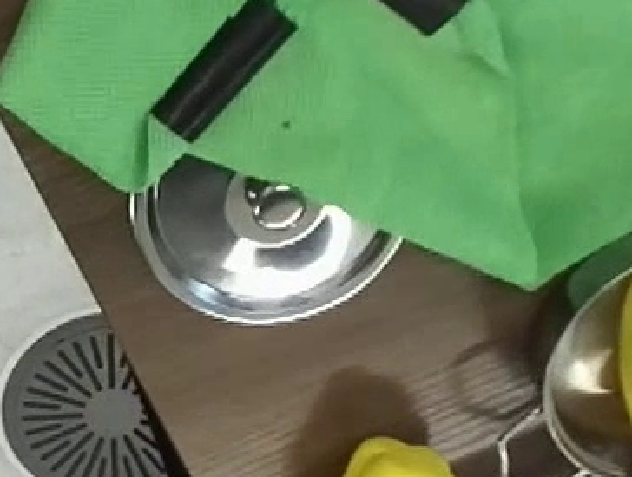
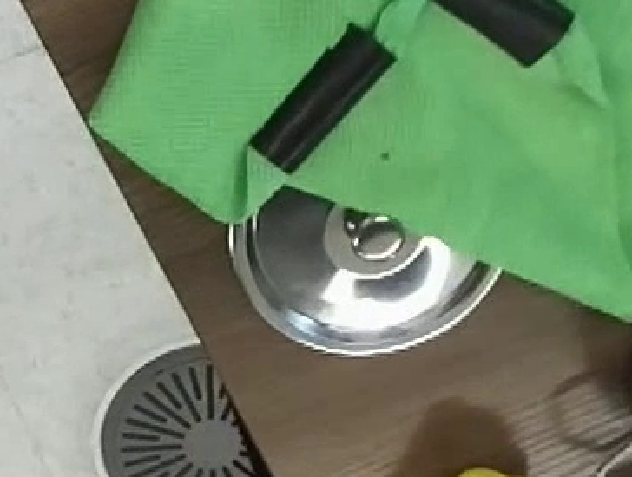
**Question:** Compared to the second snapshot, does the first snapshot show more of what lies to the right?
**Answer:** Yes

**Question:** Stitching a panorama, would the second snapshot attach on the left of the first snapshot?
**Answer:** Yes

